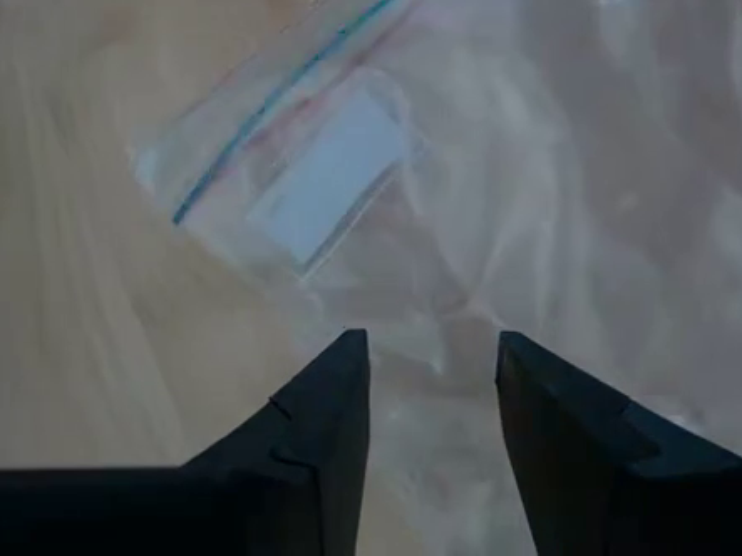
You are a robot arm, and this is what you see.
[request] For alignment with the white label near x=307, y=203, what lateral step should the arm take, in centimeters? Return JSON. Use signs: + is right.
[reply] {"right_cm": -3.1}
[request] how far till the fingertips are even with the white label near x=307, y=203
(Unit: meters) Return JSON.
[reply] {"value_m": 0.057}
